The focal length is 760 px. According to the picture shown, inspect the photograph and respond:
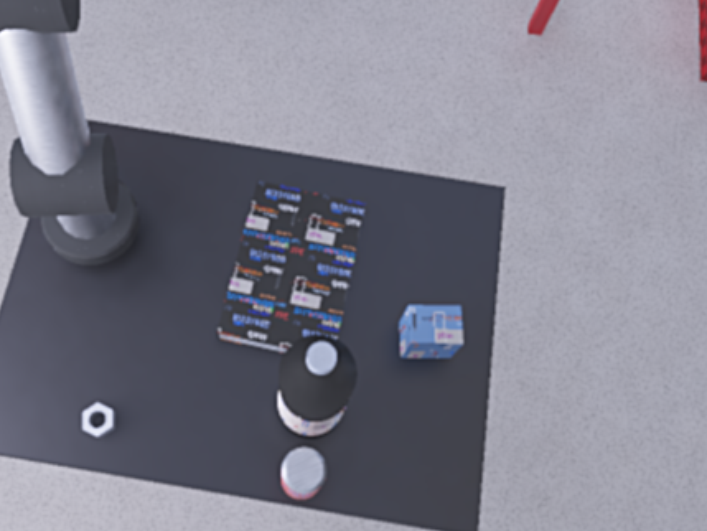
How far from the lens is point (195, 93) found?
7.014ft

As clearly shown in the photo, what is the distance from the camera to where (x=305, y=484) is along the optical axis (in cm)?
90.4

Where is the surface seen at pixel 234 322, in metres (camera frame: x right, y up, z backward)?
(-0.168, -0.080, -1.068)

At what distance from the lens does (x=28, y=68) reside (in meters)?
0.827

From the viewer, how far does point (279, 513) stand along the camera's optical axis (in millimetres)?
1779

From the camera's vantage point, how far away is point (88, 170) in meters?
0.935

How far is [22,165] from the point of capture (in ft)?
3.035

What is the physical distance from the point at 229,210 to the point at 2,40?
0.432 m

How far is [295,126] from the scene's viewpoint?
2.131m

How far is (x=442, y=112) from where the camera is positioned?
218.8cm

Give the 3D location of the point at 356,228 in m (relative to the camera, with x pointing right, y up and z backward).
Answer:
(0.004, 0.055, -1.134)
